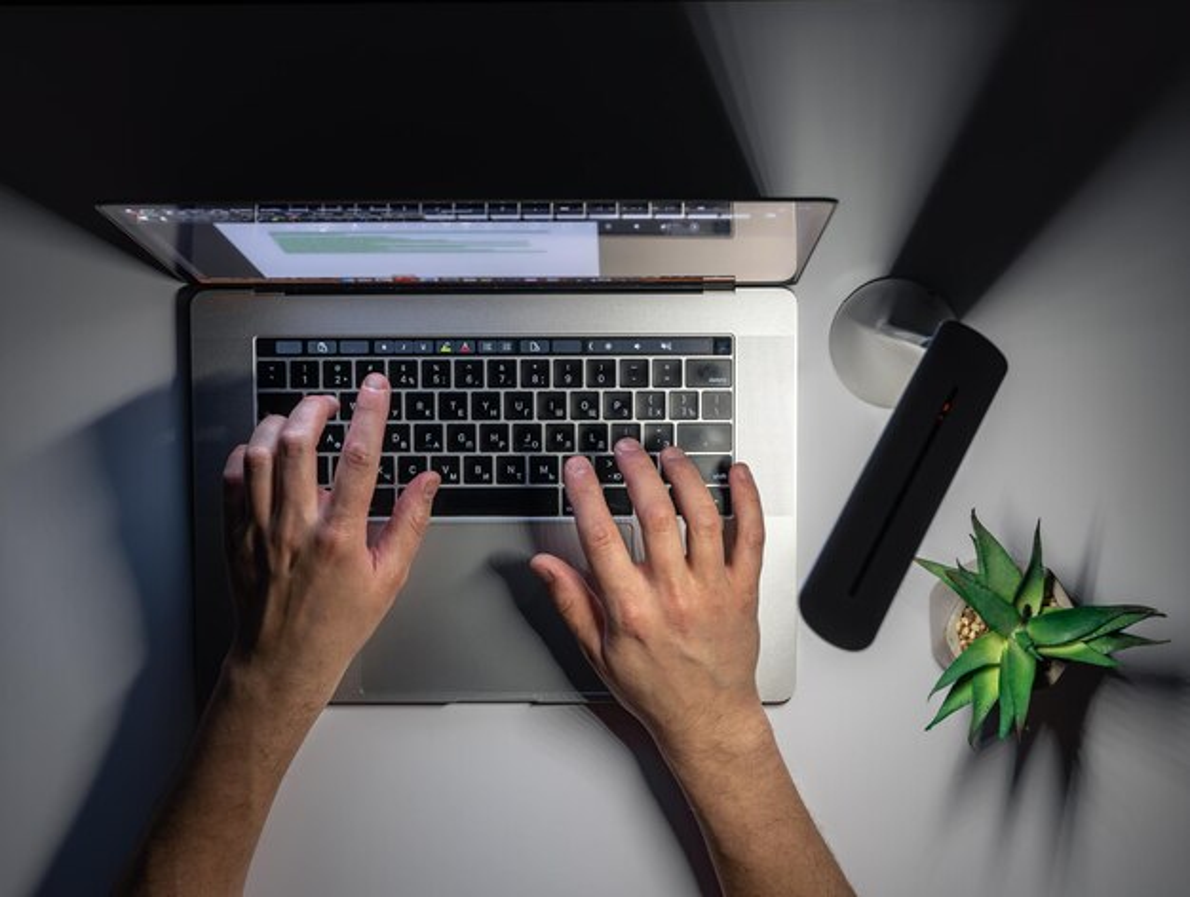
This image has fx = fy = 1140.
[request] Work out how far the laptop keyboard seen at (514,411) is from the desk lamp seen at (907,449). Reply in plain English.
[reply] 21 centimetres or so.
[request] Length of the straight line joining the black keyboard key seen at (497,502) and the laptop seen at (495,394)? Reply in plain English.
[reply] ~6 centimetres
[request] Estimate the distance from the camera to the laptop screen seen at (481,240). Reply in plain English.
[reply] It's roughly 58 centimetres from the lens.
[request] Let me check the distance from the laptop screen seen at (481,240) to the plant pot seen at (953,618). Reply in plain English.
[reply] ~33 centimetres
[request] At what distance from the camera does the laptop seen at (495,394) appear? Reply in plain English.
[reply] 63 centimetres or so.
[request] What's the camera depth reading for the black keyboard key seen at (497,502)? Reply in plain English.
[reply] The camera is 64 centimetres from the black keyboard key seen at (497,502).
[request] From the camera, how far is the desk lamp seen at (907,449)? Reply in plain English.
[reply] It's 57 centimetres away.
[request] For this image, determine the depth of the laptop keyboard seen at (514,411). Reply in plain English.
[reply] Its depth is about 63 centimetres.
